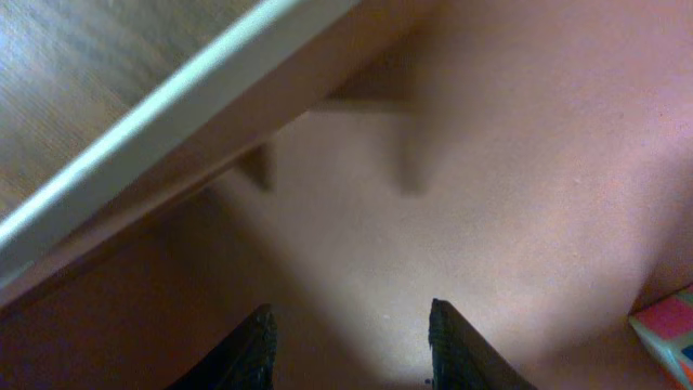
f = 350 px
* **gripper approach distance the multicoloured puzzle cube seen at <663, 324> (centimetres):** 1.8
* **L/R of the multicoloured puzzle cube seen at <663, 324> w.r.t. gripper:** right
